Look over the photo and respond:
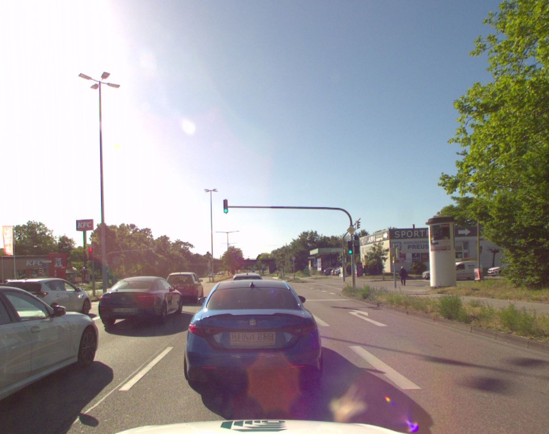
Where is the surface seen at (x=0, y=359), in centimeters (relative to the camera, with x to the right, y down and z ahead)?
(-294, 148, 387)

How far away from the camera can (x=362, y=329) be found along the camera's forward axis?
10.2 meters

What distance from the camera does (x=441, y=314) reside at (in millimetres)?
11779

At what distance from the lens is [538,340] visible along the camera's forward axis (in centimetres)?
773

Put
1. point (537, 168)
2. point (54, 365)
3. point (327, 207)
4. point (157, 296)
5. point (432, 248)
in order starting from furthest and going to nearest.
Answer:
point (327, 207)
point (432, 248)
point (537, 168)
point (157, 296)
point (54, 365)

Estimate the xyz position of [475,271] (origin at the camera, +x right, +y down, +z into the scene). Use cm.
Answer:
(1608, 443, 3267)

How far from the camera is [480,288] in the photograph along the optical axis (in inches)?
737

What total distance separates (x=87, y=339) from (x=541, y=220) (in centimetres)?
1549

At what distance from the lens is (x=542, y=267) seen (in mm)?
14882

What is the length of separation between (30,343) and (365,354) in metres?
5.45

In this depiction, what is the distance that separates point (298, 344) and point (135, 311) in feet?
23.6

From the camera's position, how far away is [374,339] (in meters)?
8.79

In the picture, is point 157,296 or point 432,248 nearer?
point 157,296

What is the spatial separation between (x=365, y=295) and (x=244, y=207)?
9479mm

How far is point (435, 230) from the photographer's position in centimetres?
2317

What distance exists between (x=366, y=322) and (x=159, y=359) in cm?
678

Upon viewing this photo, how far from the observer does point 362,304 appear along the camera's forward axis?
58.6ft

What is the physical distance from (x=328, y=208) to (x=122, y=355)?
19643mm

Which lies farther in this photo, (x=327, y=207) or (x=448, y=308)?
(x=327, y=207)

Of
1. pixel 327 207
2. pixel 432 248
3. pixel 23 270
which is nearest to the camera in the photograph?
pixel 432 248

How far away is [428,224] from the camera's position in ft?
79.1

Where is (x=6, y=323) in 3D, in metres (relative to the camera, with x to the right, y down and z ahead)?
(-3.09, 1.19, 4.20)

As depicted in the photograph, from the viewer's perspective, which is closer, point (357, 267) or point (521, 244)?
point (521, 244)
